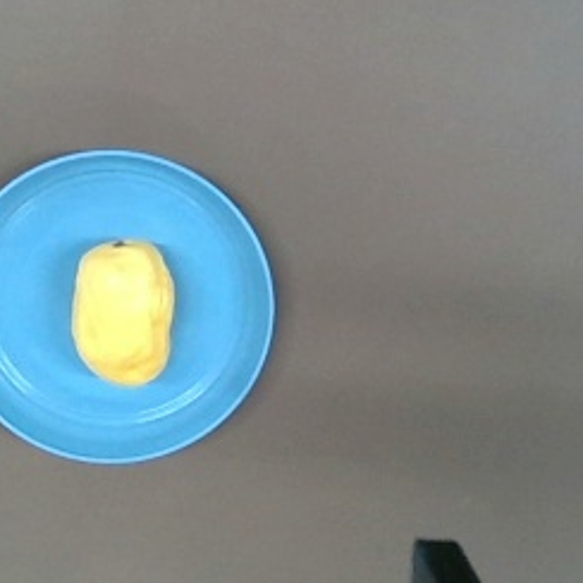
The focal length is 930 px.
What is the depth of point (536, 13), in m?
0.566
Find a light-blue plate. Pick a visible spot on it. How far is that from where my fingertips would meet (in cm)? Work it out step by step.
Where the fingertips would meet: at (148, 557), depth ≈ 16.4 cm
Light-blue plate: at (72, 204), depth ≈ 56.9 cm
Ahead = object depth − fingertip depth = 56.9 − 16.4 = 40.5 cm
Right of the fingertips ≈ -7.3 cm
Down from the fingertips ≈ -7.0 cm
Distance = √(ahead² + right² + down²) = √(40.5² + (-7.3)² + (-7.0)²) = 41.7 cm
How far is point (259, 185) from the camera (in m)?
0.578
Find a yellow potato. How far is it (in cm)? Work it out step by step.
Location: (125, 290)
Edges: (115, 381), (129, 241)
Size in pixels = √((129 − 115)² + (381 − 241)²) = 141 px
Actual size ≈ 8.6 cm
Distance from the camera = focal length × actual size ÷ size in pixels = 930 × 8.6 ÷ 141 = 56.7 cm
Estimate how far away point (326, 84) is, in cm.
56.8
